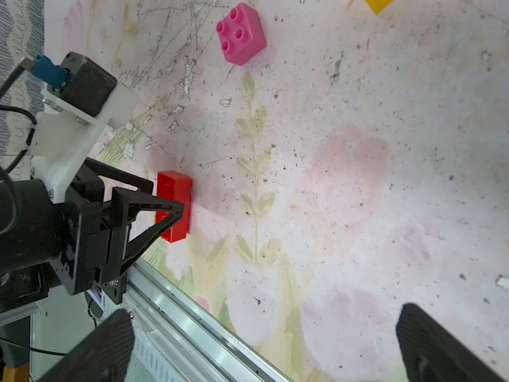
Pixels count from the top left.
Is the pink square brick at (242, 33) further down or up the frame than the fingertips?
up

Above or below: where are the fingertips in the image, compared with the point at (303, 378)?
above

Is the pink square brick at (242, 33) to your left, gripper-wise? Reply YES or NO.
YES

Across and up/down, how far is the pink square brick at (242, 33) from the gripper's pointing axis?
left by 0.017 m, up by 0.077 m

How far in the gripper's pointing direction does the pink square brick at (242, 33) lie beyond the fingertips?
0.169 m

